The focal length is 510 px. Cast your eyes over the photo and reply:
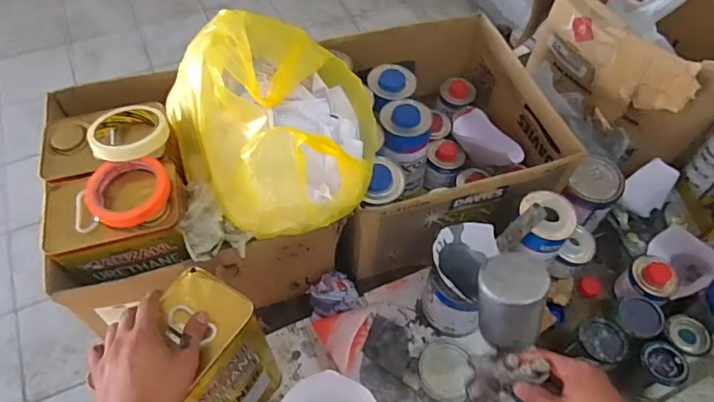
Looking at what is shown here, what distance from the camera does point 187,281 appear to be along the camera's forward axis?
61.3 centimetres

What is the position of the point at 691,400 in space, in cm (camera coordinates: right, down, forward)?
(99.8, 59.6, 153.5)

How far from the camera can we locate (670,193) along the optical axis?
980 millimetres

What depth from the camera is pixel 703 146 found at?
36.23 inches

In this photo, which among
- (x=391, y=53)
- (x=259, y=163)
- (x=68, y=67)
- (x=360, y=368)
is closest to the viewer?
(x=259, y=163)

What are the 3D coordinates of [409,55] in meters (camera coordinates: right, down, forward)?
(0.106, -0.292, 1.028)

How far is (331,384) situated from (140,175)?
379mm

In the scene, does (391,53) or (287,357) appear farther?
(391,53)

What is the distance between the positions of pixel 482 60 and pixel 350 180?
498 millimetres

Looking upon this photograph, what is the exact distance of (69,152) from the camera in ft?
2.358

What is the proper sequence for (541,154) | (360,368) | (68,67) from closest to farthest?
(360,368) → (541,154) → (68,67)

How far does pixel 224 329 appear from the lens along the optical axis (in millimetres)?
585

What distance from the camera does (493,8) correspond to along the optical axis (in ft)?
8.027

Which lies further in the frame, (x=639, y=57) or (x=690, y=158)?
(x=690, y=158)

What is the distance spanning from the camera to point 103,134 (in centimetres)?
69.7

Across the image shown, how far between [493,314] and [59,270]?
1.776ft

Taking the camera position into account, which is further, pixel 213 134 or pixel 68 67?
pixel 68 67

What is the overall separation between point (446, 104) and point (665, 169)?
42.2 centimetres

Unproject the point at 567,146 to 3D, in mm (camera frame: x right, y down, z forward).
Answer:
(347, -90, 848)

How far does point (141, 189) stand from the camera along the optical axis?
27.47 inches

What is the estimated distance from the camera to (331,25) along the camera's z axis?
7.863ft

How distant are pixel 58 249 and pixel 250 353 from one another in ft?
0.897

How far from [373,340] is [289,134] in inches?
15.68
